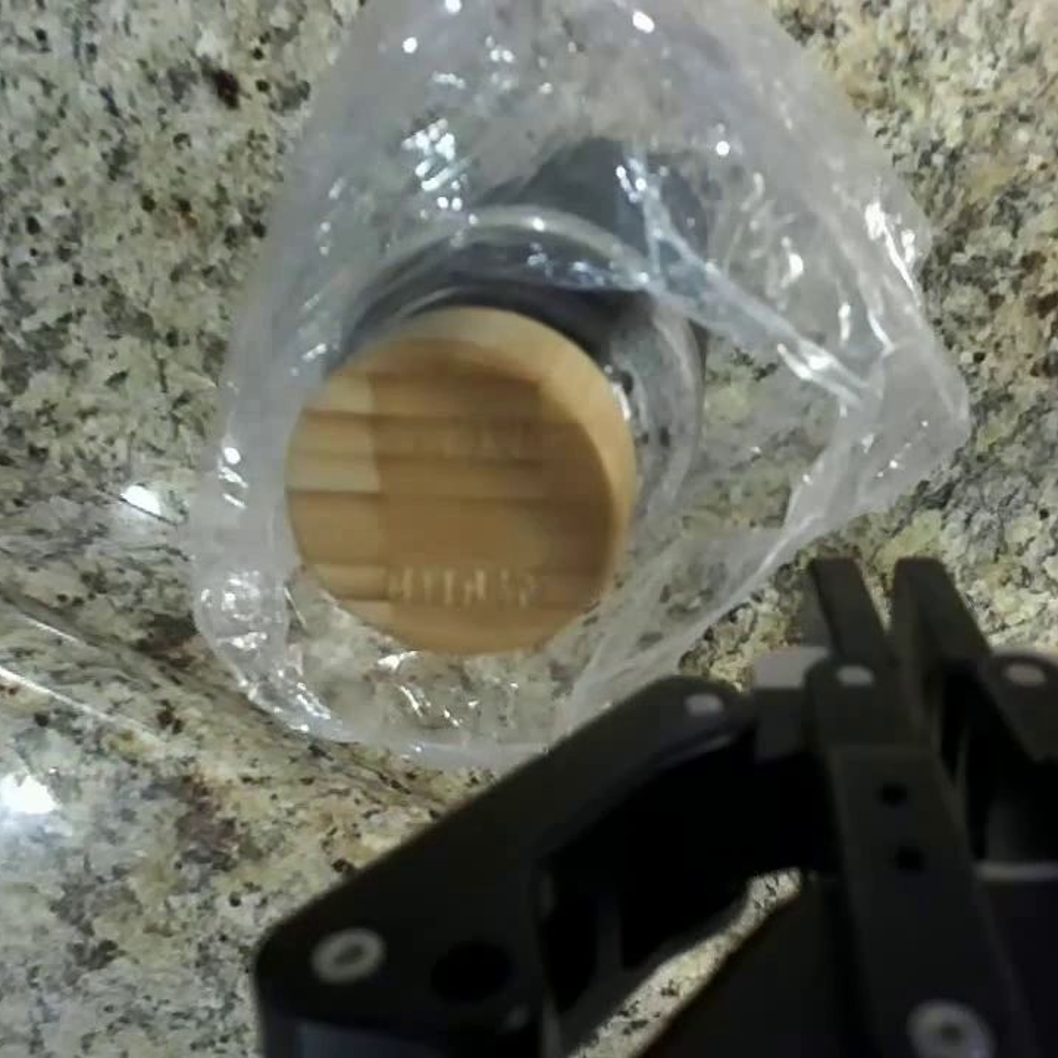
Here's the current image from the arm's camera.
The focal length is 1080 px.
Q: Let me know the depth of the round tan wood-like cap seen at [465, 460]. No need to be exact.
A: 152 millimetres
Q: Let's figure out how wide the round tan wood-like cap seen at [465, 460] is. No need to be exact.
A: 49 millimetres
